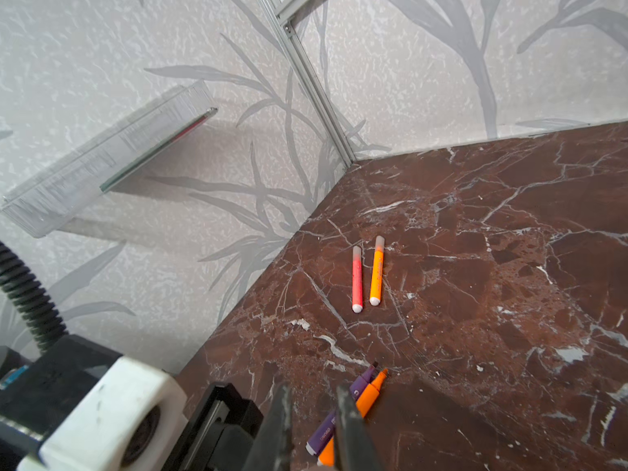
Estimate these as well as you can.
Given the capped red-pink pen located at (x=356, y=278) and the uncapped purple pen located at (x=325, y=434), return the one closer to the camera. The uncapped purple pen.
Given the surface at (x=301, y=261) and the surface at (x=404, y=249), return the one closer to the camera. The surface at (x=404, y=249).
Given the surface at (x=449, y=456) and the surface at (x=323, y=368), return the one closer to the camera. The surface at (x=449, y=456).
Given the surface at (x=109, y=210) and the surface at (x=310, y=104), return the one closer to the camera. The surface at (x=109, y=210).
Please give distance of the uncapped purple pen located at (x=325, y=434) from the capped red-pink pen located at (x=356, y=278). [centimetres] 21.5 centimeters.
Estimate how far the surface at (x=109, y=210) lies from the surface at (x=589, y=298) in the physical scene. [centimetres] 72.2 centimeters.
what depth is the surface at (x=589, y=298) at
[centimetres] 28.4 centimeters.
